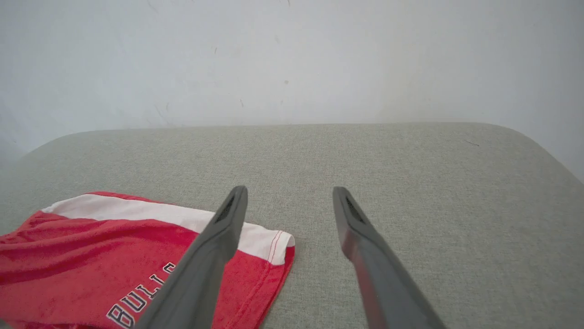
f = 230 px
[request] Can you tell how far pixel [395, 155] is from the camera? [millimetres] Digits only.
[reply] 322
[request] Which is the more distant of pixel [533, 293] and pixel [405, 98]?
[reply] pixel [405, 98]
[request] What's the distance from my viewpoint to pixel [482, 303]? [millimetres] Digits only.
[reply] 169
